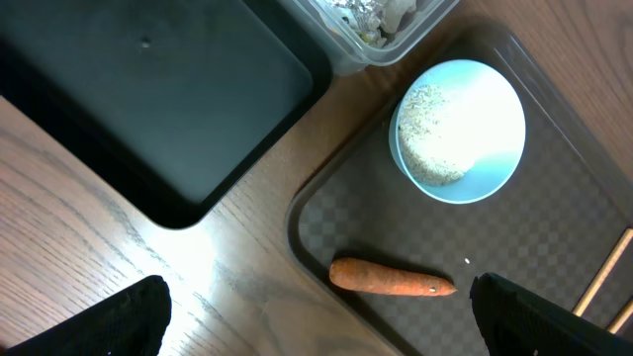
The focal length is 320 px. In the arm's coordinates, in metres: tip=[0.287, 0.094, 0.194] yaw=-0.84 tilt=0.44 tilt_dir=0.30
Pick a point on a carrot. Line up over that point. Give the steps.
Carrot: at (357, 275)
Going straight down, the gripper lands at: (275, 202)
Gap right in the picture ≈ 0.070 m
Gap up in the picture ≈ -0.061 m
Picture right, in the arm's axes = (cos(yaw), sin(yaw)) = (cos(-0.84), sin(-0.84)) = (0.667, -0.745)
Picture up, in the arm's axes = (-sin(yaw), cos(yaw)) = (0.745, 0.667)
Move = gap right * picture right + gap up * picture up = 0.070 * (0.667, -0.745) + (-0.061) * (0.745, 0.667) = (0.001, -0.093) m
Goal = tip + move = (0.287, 0.094) + (0.001, -0.093) = (0.288, 0.001) m
Distance to move = sqrt(0.001^2 + (-0.093)^2) = 0.093 m
Lined up before moving (within 0.02 m)? 0.093 >= 0.02, so no
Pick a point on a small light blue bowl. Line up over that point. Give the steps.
Small light blue bowl: at (482, 90)
Going straight down, the gripper lands at: (275, 202)
Gap right in the picture ≈ 0.181 m
Gap up in the picture ≈ 0.102 m
Picture right, in the arm's axes = (cos(yaw), sin(yaw)) = (cos(-0.84), sin(-0.84)) = (0.667, -0.745)
Picture up, in the arm's axes = (-sin(yaw), cos(yaw)) = (0.745, 0.667)
Move = gap right * picture right + gap up * picture up = 0.181 * (0.667, -0.745) + 0.102 * (0.745, 0.667) = (0.197, -0.067) m
Goal = tip + move = (0.287, 0.094) + (0.197, -0.067) = (0.484, 0.027) m
Distance to move = sqrt(0.197^2 + (-0.067)^2) = 0.208 m
Lined up before moving (within 0.02 m)? 0.208 >= 0.02, so no
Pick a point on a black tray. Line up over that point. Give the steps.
Black tray: at (537, 233)
Going straight down, the gripper lands at: (275, 202)
Gap right in the picture ≈ 0.278 m
Gap up in the picture ≈ -0.037 m
Picture right, in the arm's axes = (cos(yaw), sin(yaw)) = (cos(-0.84), sin(-0.84)) = (0.667, -0.745)
Picture up, in the arm's axes = (-sin(yaw), cos(yaw)) = (0.745, 0.667)
Move = gap right * picture right + gap up * picture up = 0.278 * (0.667, -0.745) + (-0.037) * (0.745, 0.667) = (0.158, -0.232) m
Goal = tip + move = (0.287, 0.094) + (0.158, -0.232) = (0.445, -0.138) m
Distance to move = sqrt(0.158^2 + (-0.232)^2) = 0.281 m
Lined up before moving (within 0.02 m)? 0.281 >= 0.02, so no
